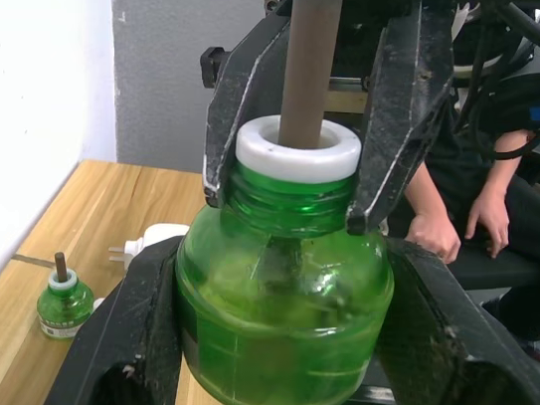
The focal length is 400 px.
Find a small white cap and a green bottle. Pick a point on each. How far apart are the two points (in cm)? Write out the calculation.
Small white cap: at (331, 163), depth ≈ 6.2 cm
Green bottle: at (284, 300), depth ≈ 6.6 cm
Difference across the image ≈ 2.3 cm
Depth difference = 6.6 - 6.2 = 0.4 cm
Total distance = √(difference across the image² + depth difference²) = √(2.3² + 0.4²) = 2.3 cm
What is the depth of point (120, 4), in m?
0.608
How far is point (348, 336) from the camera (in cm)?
6.8
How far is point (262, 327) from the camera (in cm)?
6.7
